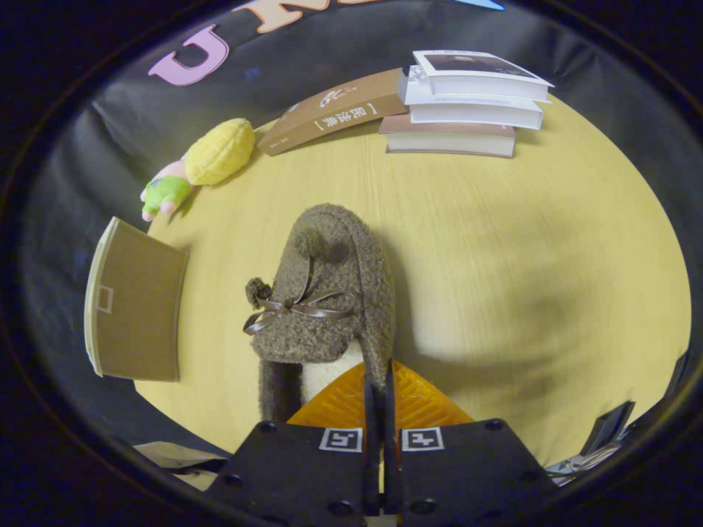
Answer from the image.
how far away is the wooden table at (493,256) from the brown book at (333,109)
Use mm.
302 millimeters.
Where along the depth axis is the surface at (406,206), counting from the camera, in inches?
9.5 inches.
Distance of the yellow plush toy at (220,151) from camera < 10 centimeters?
No.
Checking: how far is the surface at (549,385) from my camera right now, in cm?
12.9 centimeters.
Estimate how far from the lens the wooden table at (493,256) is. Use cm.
19.1 centimeters.
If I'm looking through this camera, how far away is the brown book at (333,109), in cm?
27.3 centimeters.
